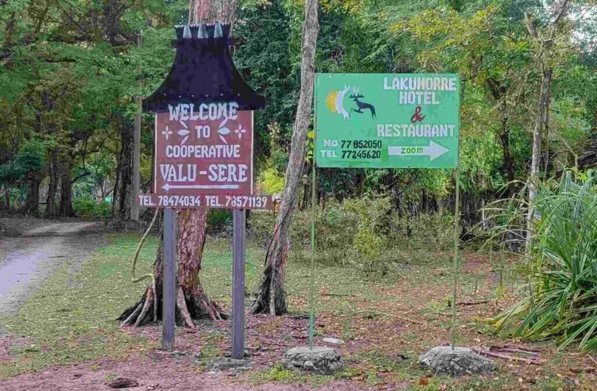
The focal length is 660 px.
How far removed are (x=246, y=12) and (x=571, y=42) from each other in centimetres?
1175

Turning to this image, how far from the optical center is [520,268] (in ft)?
22.2

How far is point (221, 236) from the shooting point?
78.9 ft

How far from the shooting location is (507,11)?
50.8 ft

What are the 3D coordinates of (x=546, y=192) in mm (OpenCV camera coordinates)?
(2575, -36, 6855)

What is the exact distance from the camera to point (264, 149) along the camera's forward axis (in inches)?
978

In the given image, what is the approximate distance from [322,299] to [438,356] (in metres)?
4.75

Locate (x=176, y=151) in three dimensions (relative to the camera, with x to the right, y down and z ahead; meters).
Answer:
(-1.16, -0.42, 6.29)

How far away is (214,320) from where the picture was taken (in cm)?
792

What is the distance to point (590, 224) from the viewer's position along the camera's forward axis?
6395 mm

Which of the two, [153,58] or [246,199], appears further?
[153,58]

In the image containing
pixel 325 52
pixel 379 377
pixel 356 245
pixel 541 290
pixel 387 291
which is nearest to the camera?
pixel 379 377

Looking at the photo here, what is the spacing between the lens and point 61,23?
23.2m

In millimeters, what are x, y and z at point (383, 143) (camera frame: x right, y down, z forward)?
(767, -466, 5934)

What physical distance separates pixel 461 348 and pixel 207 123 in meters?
3.09

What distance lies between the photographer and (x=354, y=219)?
50.7 feet

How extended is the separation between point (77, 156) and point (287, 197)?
113ft

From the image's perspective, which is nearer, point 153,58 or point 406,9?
point 406,9

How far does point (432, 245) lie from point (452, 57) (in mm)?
5875

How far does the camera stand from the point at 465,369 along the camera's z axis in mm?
5445

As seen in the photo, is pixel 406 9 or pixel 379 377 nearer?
pixel 379 377

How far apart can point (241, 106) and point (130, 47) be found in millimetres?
18257

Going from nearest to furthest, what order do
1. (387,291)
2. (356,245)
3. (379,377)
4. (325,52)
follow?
(379,377) < (387,291) < (356,245) < (325,52)
